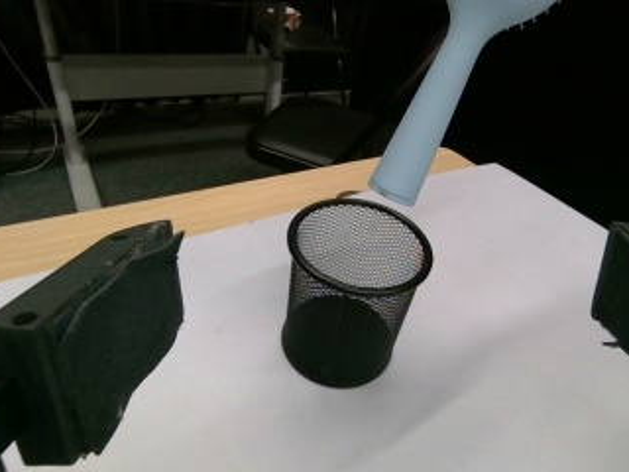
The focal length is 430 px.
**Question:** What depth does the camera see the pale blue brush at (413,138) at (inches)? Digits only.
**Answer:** 9.3

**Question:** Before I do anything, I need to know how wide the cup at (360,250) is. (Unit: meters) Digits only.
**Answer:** 0.074

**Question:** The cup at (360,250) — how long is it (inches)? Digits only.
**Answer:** 4.9

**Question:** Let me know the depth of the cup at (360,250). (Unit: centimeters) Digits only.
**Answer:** 31.1

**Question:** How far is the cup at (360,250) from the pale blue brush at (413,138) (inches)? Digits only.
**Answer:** 4.1

